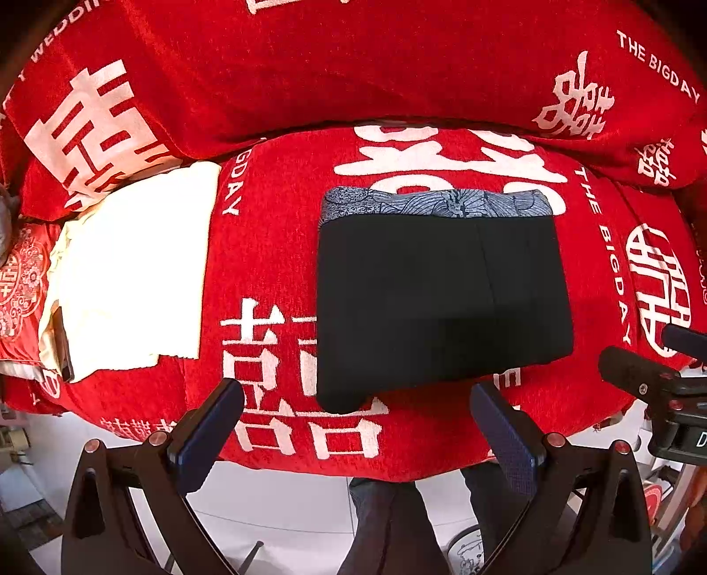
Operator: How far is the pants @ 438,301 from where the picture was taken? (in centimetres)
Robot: Approximately 23.7 centimetres.
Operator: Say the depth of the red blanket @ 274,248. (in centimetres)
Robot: Approximately 33.7 centimetres.
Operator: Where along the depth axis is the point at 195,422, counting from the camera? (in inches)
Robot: Approximately 3.2 inches.
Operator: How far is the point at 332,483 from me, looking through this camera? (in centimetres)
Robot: Approximately 74.4 centimetres.
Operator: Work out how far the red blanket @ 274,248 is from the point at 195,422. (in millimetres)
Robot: Approximately 282 millimetres.
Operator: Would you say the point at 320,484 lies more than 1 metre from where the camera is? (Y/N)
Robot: N.
